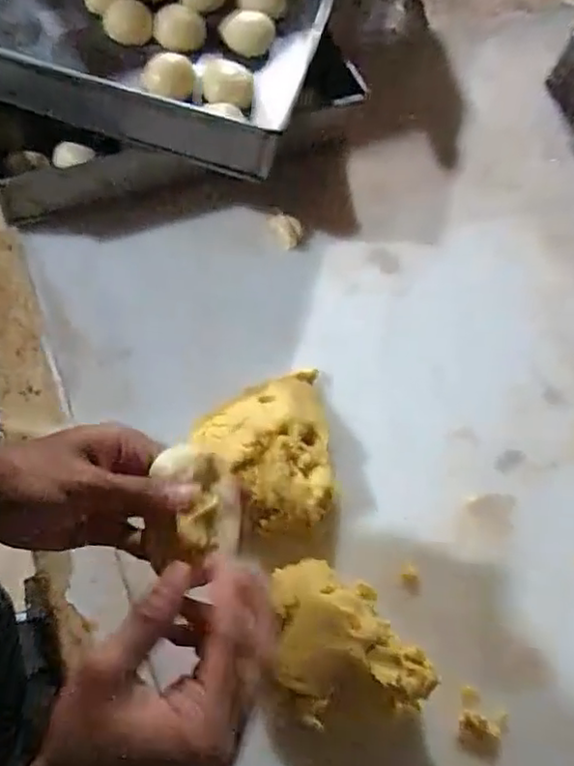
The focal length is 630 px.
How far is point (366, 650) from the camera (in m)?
0.461
